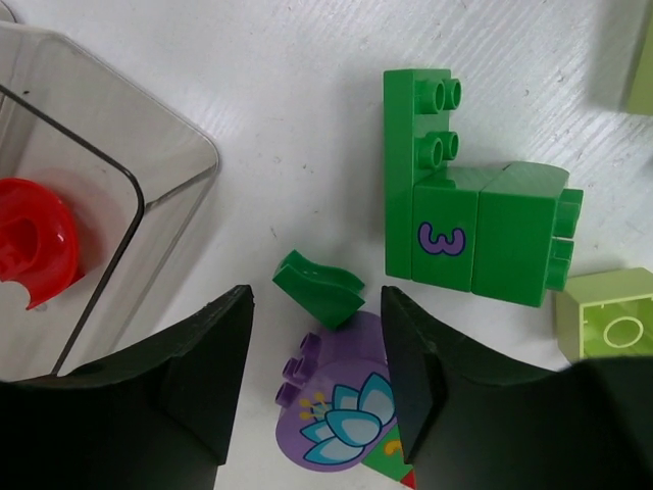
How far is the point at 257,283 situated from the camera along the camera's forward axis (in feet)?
0.556

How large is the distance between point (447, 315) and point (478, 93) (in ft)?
0.286

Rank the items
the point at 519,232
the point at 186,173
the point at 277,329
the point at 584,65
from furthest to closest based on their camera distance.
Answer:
the point at 277,329 → the point at 186,173 → the point at 584,65 → the point at 519,232

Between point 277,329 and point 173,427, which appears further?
point 277,329

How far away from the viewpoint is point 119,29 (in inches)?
5.34

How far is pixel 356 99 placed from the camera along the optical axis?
138 mm

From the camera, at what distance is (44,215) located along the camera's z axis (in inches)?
5.89

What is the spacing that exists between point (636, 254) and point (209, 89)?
0.171 metres

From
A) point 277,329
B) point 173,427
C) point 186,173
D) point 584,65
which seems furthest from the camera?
point 277,329

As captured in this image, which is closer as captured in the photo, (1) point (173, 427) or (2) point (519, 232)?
(1) point (173, 427)

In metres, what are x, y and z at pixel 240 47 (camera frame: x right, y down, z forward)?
(-0.030, -0.069, 0.135)

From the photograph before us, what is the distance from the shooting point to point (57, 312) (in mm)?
183

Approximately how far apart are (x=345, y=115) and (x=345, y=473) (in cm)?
17.8

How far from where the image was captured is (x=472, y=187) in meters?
0.111

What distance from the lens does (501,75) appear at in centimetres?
13.1

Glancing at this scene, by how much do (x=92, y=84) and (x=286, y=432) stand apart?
0.489ft

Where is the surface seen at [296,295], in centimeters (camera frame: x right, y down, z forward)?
(-1.2, 1.7, 15.2)

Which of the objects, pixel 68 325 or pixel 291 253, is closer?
pixel 291 253

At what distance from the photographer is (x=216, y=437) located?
10.7 centimetres

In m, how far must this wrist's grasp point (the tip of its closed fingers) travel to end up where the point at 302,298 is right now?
0.006

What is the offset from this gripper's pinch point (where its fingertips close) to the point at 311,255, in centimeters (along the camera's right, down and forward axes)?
(-0.1, -1.4, 1.3)

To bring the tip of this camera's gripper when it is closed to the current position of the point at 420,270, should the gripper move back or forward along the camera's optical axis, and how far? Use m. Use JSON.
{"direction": "back", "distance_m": 0.025}

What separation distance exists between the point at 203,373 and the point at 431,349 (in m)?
0.054

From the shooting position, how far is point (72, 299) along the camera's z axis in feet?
0.588

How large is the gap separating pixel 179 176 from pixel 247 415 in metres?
0.122

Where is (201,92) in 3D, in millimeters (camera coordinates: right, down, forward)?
(-46, -56, 142)

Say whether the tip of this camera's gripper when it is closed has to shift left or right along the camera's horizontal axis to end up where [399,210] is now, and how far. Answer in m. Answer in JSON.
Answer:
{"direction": "right", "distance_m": 0.027}
